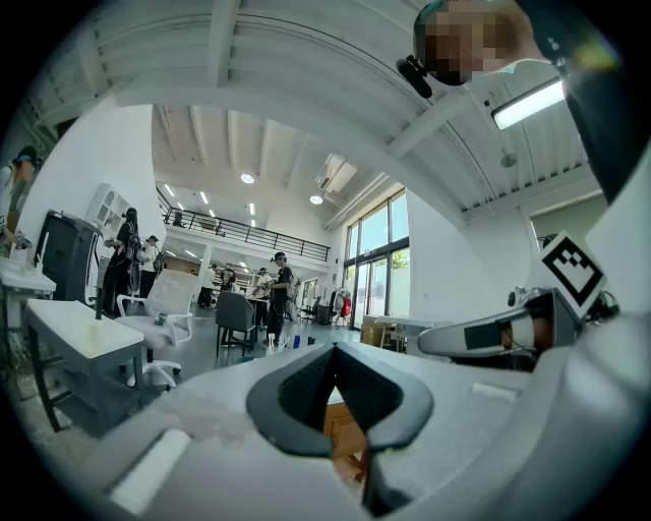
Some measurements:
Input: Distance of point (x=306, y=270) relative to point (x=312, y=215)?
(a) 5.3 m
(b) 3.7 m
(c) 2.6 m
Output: (c)
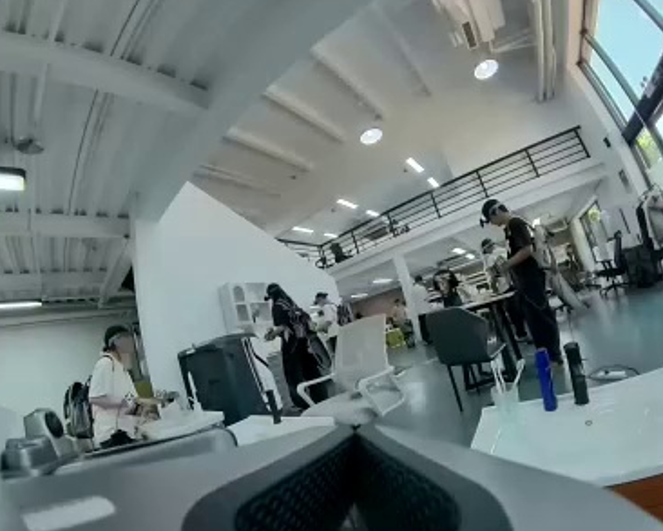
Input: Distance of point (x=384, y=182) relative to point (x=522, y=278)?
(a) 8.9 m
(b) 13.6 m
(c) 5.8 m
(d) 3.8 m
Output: (c)
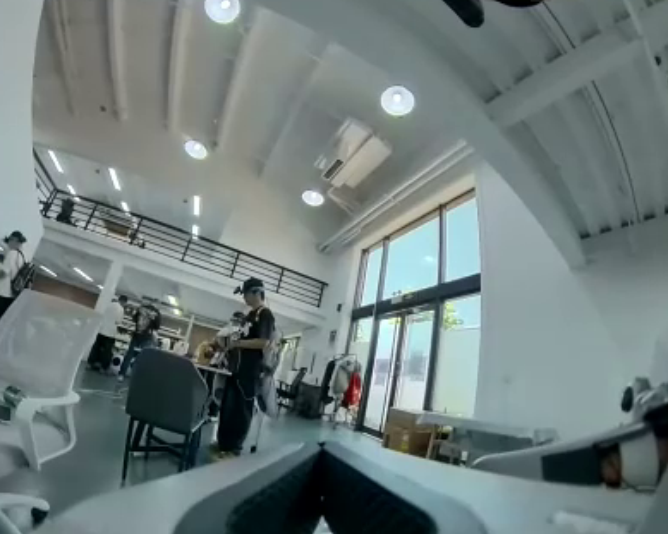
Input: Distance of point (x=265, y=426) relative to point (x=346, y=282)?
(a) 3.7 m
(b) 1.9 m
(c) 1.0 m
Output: (a)
